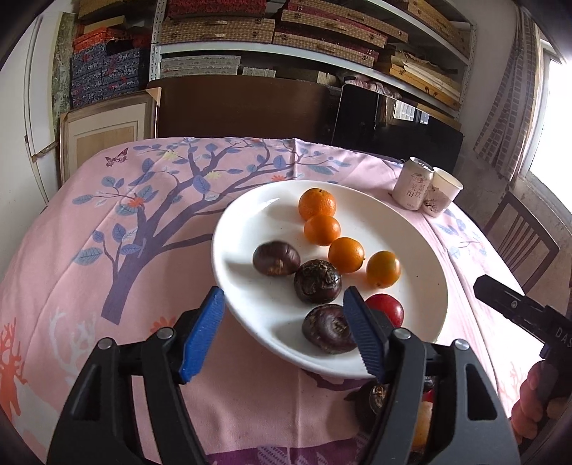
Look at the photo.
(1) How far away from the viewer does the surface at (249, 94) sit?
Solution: 867 millimeters
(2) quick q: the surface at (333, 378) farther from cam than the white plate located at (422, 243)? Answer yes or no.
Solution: no
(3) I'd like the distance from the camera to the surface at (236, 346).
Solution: 155 millimeters
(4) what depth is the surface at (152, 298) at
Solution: 168 millimeters
